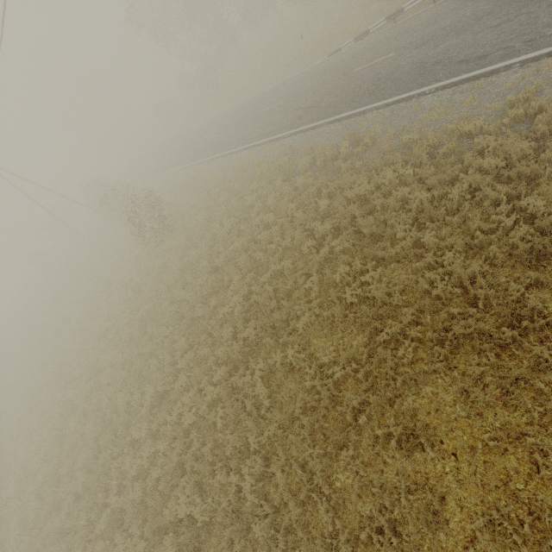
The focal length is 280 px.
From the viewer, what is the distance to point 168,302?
13594mm

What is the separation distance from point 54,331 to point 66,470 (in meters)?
12.7

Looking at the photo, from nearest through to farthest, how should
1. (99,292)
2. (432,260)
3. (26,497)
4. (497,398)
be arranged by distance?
(497,398)
(432,260)
(26,497)
(99,292)

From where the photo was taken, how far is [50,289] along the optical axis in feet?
92.9

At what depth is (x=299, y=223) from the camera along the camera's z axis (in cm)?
1121

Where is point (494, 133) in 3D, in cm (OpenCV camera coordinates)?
(609, -398, 769)

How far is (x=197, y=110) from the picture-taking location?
31109mm

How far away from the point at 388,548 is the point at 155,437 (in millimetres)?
7907

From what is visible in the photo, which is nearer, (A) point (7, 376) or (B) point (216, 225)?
(B) point (216, 225)

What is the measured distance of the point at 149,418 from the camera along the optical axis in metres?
10.2

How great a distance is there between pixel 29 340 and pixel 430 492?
29.1 m

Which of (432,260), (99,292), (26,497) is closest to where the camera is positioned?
(432,260)

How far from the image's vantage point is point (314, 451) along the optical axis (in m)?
6.02

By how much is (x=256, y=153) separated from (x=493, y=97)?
38.7ft

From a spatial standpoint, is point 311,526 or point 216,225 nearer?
point 311,526

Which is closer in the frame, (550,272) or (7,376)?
(550,272)

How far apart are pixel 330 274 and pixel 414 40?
41.8 ft

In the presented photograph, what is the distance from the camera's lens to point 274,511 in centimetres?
629

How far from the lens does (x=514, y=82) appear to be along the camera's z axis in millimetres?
8688

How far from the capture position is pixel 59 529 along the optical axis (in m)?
9.54

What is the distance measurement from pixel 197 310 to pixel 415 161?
9.95 metres

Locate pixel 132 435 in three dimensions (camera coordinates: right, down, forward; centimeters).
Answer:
(-535, 596, 1027)
